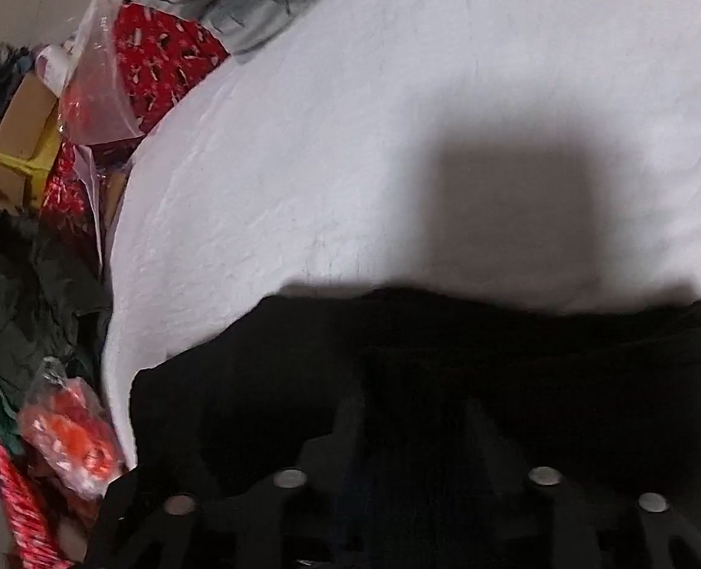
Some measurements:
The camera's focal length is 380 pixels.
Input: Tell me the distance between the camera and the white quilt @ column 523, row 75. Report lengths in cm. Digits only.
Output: 14.8
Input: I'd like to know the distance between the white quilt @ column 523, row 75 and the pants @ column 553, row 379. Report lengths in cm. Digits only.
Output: 14.2
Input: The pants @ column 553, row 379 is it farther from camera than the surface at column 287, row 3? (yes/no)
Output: No
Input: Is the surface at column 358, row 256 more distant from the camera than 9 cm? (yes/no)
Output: Yes
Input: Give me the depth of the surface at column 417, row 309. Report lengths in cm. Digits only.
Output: 15.4
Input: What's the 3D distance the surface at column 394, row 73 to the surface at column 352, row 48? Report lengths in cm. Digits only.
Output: 6.3
